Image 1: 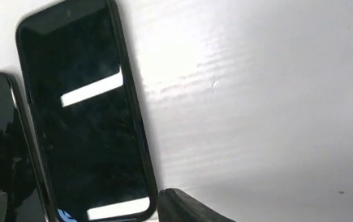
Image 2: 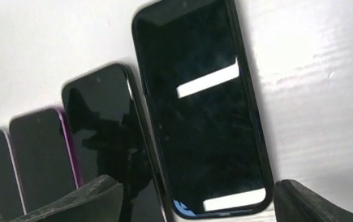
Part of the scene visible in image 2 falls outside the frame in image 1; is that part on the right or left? left
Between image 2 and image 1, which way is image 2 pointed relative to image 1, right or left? left
